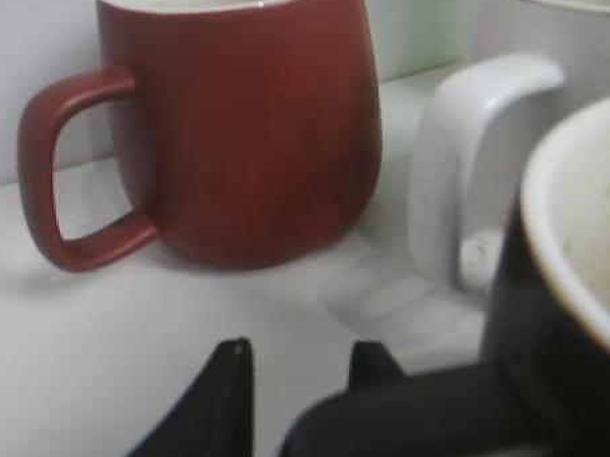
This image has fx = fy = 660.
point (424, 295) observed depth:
19.5 cm.
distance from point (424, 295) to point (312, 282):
3.4 cm.
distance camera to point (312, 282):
20.3 cm.
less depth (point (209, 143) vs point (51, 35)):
Point (209, 143).
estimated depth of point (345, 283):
20.2 cm.
